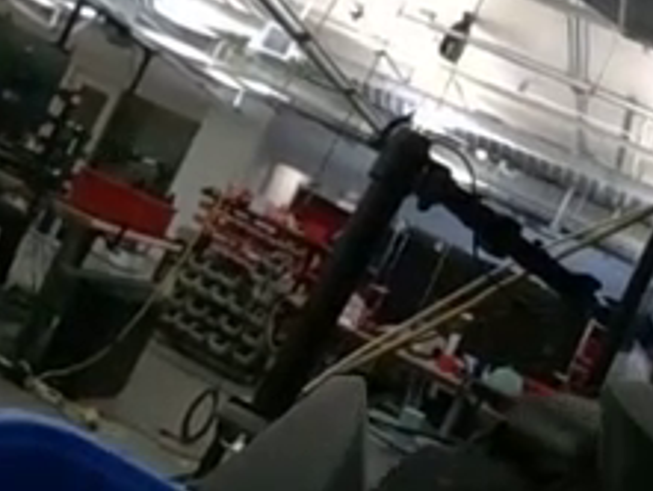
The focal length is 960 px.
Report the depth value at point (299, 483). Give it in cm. Around 7.8 cm
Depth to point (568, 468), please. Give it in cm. Around 40.3 cm
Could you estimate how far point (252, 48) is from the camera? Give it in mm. Around 5132 mm
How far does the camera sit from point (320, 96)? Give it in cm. Around 517.6 cm
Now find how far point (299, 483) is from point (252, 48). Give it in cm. Around 517.9 cm
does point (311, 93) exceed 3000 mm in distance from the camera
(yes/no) Yes
